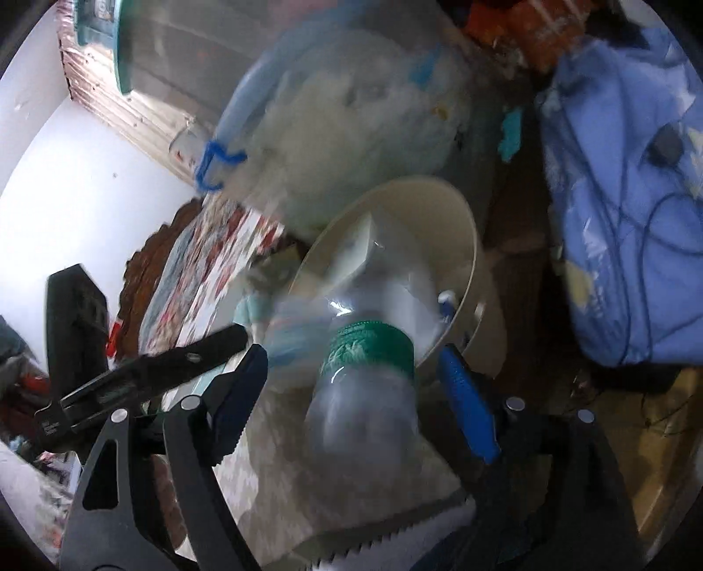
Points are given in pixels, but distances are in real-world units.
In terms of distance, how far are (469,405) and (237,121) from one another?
0.310 meters

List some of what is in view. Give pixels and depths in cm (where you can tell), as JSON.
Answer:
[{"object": "green label", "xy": [371, 347]}, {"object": "bin", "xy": [439, 197], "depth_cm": 22.1}]

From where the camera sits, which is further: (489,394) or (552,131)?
(552,131)

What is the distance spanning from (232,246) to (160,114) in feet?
3.878

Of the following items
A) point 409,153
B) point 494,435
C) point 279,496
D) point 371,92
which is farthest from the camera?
point 409,153

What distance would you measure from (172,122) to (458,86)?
180.6cm

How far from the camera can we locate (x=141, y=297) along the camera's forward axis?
184.2cm

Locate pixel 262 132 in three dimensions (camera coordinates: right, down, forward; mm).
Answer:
(-101, -171, 265)

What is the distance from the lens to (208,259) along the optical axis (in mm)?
1421

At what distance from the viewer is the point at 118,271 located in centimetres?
174.6

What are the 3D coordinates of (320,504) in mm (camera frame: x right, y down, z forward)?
(-20, 142, 130)

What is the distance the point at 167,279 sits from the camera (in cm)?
179.8

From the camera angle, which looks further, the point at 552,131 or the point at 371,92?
the point at 552,131

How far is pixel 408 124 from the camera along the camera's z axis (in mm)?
261

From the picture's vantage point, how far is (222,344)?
0.140 m

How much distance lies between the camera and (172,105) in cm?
34.2

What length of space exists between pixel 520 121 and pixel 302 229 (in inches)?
20.91

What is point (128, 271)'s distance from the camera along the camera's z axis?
177.0 cm
